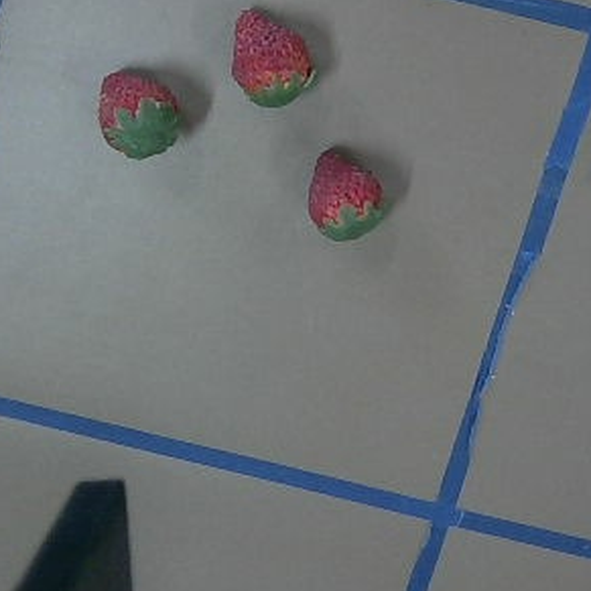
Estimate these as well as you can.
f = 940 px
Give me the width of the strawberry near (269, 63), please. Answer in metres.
About 0.031 m.
